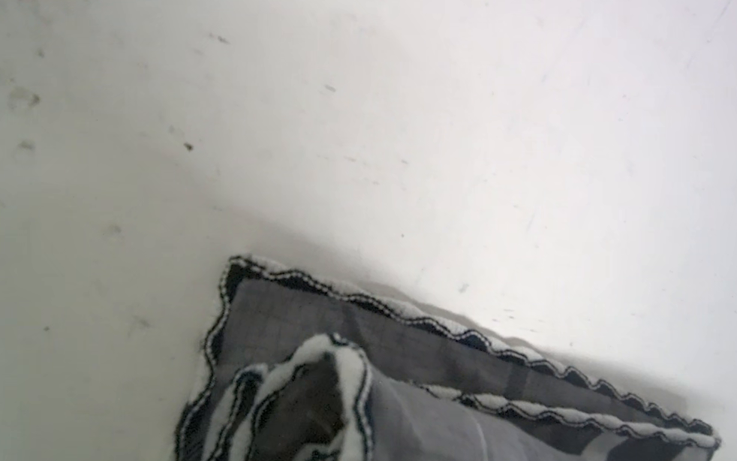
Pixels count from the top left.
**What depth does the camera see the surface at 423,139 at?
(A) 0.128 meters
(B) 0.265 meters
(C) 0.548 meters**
A

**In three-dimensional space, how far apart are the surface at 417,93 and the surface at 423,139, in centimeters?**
1.0 centimeters

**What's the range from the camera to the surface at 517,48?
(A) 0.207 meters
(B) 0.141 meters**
B

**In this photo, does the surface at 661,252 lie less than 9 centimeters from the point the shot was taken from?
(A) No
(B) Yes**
A

